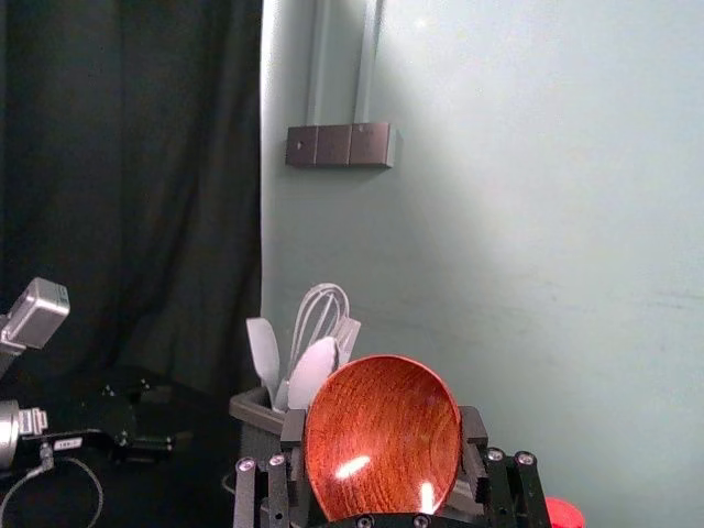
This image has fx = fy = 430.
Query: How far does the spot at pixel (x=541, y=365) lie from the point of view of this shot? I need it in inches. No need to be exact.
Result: Approx. 31 inches.
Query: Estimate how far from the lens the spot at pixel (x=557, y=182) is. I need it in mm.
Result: Approx. 759 millimeters.
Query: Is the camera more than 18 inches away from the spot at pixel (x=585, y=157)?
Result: Yes.
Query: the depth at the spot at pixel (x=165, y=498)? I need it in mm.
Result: Approx. 488 millimeters.
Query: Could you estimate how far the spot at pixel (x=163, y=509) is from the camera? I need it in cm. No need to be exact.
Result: Approx. 47 centimeters.
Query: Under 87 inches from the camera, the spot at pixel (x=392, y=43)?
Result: Yes.
